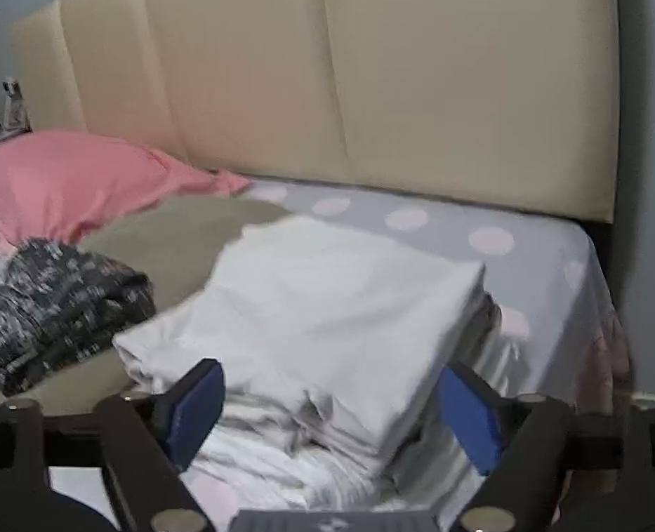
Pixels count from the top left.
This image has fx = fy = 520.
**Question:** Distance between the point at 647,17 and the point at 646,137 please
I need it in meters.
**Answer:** Straight line: 0.192 m.

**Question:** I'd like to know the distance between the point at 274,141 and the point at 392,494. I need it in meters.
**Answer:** About 0.778 m.

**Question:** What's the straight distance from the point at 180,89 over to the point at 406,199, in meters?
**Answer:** 0.565 m or so.

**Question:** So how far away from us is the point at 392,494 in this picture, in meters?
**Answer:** Roughly 0.372 m from the viewpoint.

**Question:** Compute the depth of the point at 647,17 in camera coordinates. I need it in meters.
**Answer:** Roughly 0.608 m from the viewpoint.

